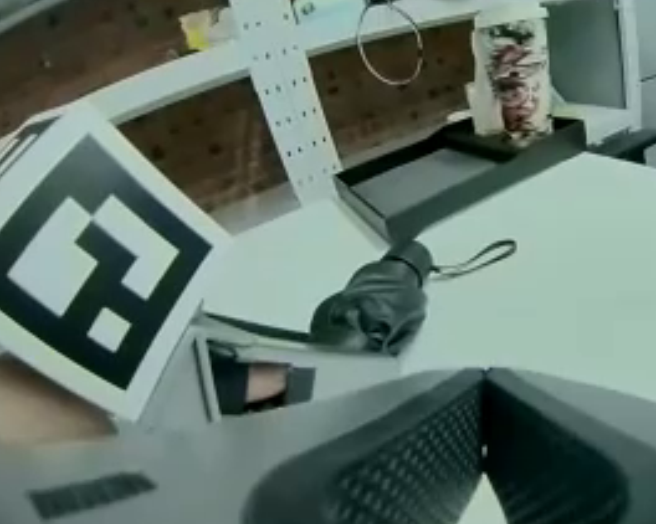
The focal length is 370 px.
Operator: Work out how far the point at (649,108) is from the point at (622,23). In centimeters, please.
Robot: 36.9 cm
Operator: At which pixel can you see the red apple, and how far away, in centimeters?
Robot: This image doesn't seem to have a red apple in it.
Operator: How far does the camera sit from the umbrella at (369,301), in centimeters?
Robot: 24.1 cm
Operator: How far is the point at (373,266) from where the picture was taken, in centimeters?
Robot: 27.1 cm
